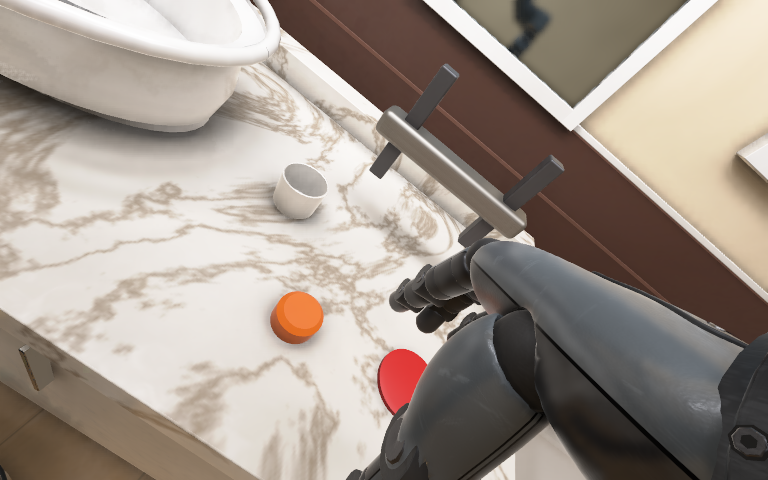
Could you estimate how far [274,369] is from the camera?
339mm

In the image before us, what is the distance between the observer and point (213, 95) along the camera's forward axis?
0.416 metres

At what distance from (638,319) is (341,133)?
70.8cm

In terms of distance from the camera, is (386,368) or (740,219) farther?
(740,219)

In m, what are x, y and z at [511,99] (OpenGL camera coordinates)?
(0.305, 0.336, -0.775)

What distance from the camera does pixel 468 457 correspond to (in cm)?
8.2

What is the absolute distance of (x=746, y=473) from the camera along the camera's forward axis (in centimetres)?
3.8

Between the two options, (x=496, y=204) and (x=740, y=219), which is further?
(x=740, y=219)

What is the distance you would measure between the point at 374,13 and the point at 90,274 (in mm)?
779

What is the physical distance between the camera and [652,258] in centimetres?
86.8

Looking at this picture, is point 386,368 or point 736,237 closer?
point 386,368

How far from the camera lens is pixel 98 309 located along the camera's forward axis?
288 mm

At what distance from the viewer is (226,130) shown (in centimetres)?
51.6

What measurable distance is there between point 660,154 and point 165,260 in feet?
3.231

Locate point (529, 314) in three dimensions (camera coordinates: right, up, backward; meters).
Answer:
(0.037, -0.019, -0.082)

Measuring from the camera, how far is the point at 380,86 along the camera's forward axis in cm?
85.4

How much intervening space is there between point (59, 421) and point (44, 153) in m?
0.873

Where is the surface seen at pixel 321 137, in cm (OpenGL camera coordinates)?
(-12.6, 20.7, -65.6)

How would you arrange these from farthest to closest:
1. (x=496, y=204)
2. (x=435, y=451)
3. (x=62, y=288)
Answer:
(x=496, y=204) > (x=62, y=288) > (x=435, y=451)

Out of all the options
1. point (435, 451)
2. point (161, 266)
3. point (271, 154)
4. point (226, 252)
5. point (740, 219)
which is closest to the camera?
point (435, 451)

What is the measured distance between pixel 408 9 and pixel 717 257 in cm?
97.0

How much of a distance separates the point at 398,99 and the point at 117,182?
671 millimetres

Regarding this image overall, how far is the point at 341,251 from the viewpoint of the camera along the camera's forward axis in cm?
49.5
